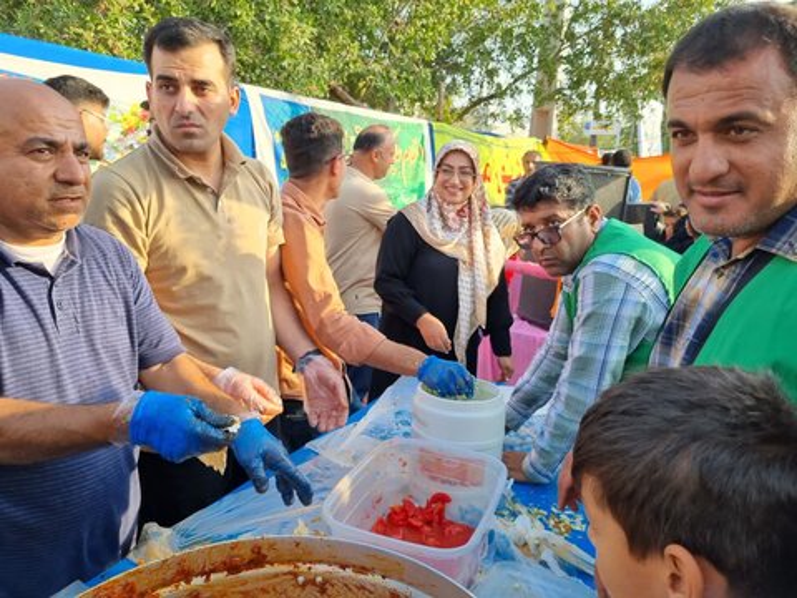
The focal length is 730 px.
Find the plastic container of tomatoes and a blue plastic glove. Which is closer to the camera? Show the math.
Plastic container of tomatoes: at (419, 487), depth ≈ 125.5 cm
Blue plastic glove: at (178, 426), depth ≈ 101.7 cm
Depths: 101.7 < 125.5
Answer: blue plastic glove
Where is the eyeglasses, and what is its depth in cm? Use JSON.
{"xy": [545, 233], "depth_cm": 163.5}
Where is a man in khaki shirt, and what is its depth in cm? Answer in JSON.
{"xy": [206, 248], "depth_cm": 148.3}
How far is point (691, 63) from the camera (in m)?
1.042
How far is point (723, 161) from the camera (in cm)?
102.5
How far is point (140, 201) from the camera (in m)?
1.414
